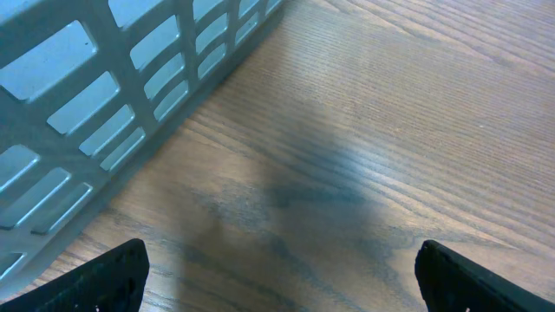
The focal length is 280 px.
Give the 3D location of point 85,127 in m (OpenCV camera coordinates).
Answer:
(-0.083, -0.012, 0.119)

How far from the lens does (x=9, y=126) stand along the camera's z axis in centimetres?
8.9

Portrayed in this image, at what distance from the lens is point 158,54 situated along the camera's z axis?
0.445ft

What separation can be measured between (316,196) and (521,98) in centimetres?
22.1

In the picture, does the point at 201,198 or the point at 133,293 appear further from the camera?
the point at 201,198

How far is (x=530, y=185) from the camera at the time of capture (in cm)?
21.6

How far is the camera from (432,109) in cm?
23.3

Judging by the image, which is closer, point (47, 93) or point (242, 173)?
point (47, 93)

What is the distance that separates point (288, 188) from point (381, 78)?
0.129m

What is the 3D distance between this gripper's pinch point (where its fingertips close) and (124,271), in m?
0.048

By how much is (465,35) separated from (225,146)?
0.262 m

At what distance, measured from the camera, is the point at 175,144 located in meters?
0.189

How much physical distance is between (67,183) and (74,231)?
43 millimetres

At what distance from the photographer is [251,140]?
0.198 meters

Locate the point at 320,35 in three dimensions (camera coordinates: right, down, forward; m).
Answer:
(0.037, -0.107, 0.248)

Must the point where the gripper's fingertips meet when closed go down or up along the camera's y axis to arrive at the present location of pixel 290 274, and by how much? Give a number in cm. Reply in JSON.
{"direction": "down", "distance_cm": 3.7}

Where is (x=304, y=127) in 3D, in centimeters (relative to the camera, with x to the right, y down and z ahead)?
(1.9, -2.1, 20.9)

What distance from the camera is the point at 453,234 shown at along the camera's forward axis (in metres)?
0.192

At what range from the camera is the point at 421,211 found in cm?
19.6

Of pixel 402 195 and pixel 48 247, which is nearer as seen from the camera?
pixel 48 247

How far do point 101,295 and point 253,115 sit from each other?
0.149 m

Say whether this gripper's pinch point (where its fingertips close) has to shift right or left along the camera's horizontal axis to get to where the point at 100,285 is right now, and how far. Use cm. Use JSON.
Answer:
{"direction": "left", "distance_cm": 4.8}

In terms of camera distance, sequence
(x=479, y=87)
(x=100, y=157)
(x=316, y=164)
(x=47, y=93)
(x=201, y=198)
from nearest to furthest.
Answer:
(x=47, y=93) → (x=100, y=157) → (x=201, y=198) → (x=316, y=164) → (x=479, y=87)

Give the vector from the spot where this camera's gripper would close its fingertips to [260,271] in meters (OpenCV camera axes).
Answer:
(-0.010, 0.035, 0.072)

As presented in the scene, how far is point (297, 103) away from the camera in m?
0.216

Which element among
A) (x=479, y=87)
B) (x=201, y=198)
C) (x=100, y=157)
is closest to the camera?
(x=100, y=157)

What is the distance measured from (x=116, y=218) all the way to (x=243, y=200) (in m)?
0.076
